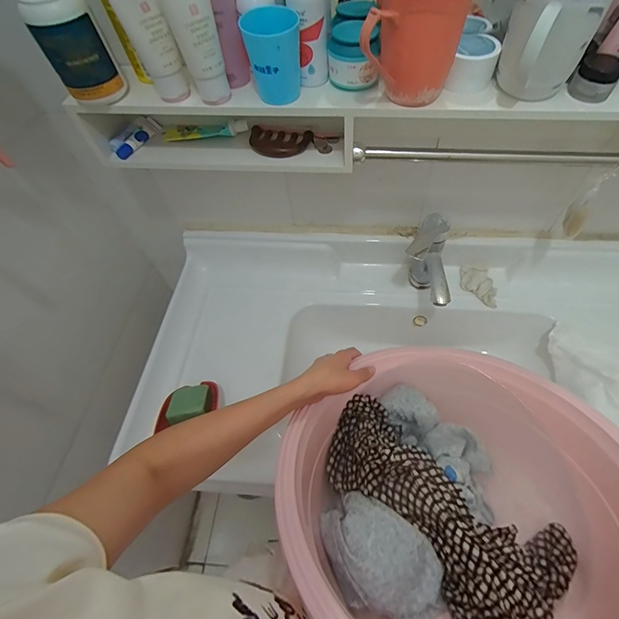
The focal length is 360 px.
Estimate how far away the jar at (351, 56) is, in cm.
42.5
